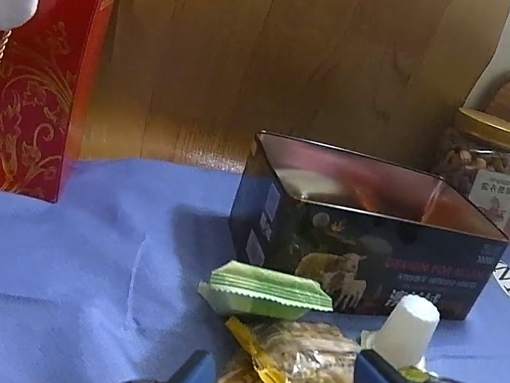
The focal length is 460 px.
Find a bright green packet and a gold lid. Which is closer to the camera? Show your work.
Bright green packet: at (236, 287), depth ≈ 23.9 cm
Gold lid: at (483, 125), depth ≈ 45.4 cm
Depths: 23.9 < 45.4
Closer: bright green packet
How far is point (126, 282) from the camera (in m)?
0.28
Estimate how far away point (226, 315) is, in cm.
28.3
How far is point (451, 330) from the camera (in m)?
0.37
